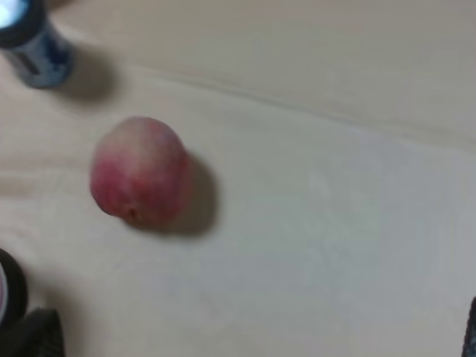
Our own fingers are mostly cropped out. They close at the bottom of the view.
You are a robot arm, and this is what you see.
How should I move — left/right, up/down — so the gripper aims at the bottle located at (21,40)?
left 5.9 in, then up 1.8 in
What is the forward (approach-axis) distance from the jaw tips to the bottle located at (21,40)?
10.3 in
